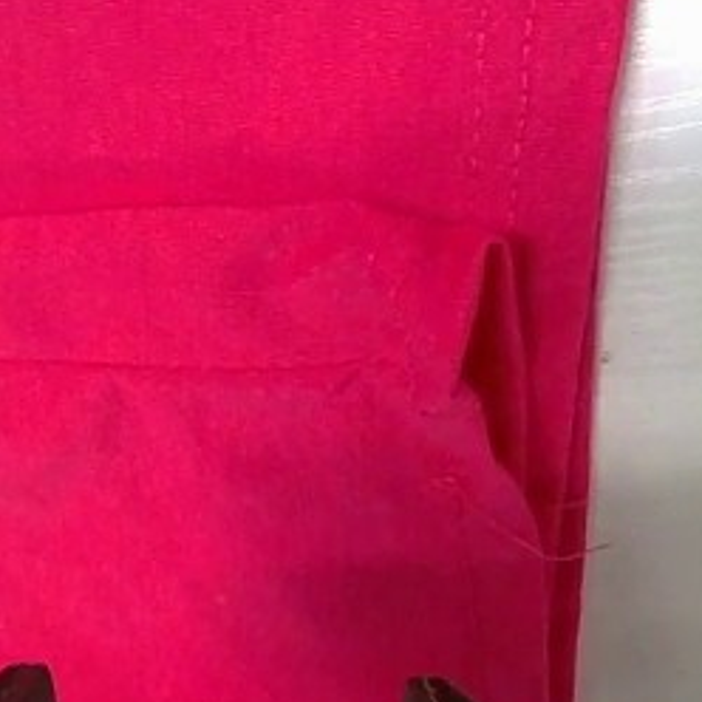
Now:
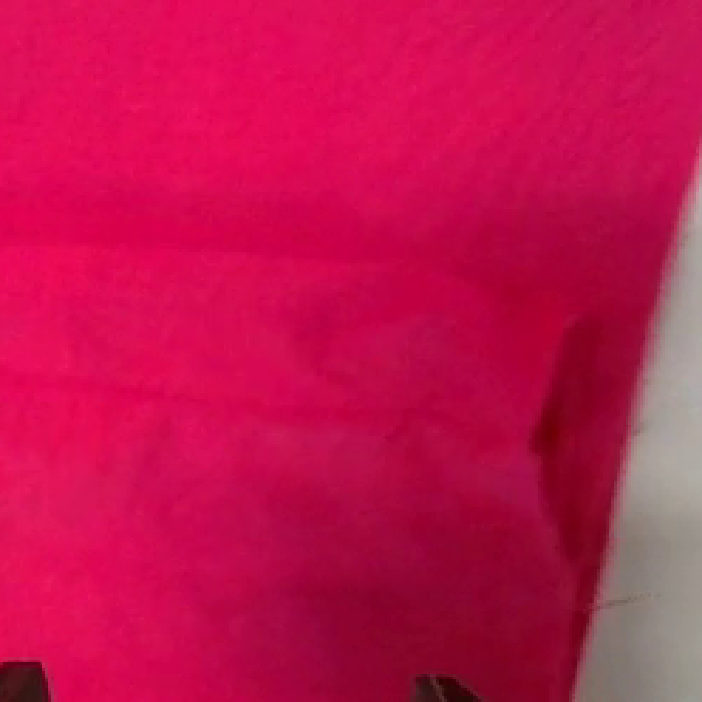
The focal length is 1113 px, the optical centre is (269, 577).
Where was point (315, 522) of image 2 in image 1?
[279, 486]
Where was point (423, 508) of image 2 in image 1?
[383, 462]
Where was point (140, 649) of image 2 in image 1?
[131, 629]
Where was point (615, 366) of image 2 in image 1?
[562, 291]
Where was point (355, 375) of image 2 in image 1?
[292, 327]
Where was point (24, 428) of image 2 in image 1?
out of view
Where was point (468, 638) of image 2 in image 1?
[451, 598]
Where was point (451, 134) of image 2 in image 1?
[355, 59]
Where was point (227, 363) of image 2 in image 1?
[167, 328]
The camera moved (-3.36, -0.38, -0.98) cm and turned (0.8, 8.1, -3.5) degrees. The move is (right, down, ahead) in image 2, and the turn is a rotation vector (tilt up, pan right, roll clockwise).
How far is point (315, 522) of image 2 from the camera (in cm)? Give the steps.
Match in image 1: (279, 486)
Lens distortion: small
Without the rotation = (279, 486) rotated by (-0.8, -8.1, 3.5) degrees = (126, 497)
Parallax in x = 126 - 315 = -189 px
Pixels from centre = 126 - 269 = -143 px
Depth = (focal length · move right - pixels from centre · move ahead) / parallax = (1113 · (-3.36) - (-143) · (-0.98)) / (-189) = (-3739.68 - 140.14) / (-189) = -3879.82 / (-189) = 20.5 cm
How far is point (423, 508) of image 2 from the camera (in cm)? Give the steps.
Match in image 1: (383, 462)
Lens distortion: small
Without the rotation = (383, 462) rotated by (-0.8, -8.1, 3.5) degrees = (232, 481)
Parallax in x = 232 - 423 = -191 px
Pixels from centre = 232 - 269 = -37 px
Depth = (focal length · move right - pixels from centre · move ahead) / parallax = (1113 · (-3.36) - (-37) · (-0.98)) / (-191) = (-3739.68 - 36.26) / (-191) = -3775.94 / (-191) = 19.8 cm
